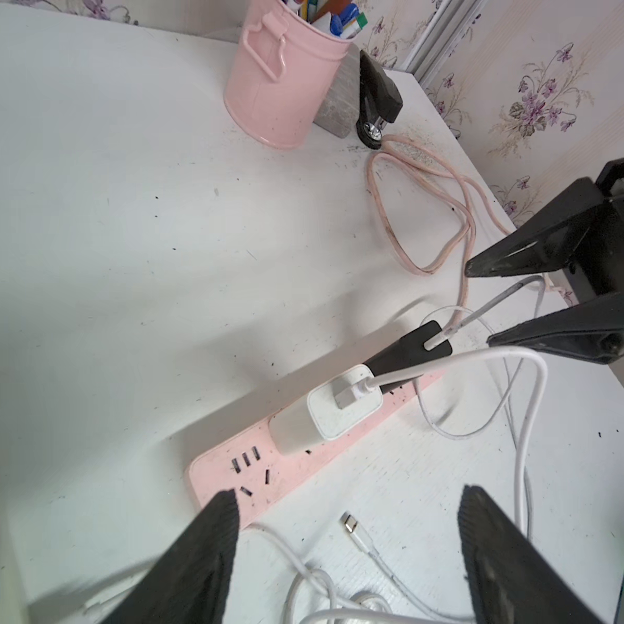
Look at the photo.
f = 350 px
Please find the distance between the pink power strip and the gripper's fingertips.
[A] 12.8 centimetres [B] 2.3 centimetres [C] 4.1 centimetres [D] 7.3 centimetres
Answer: A
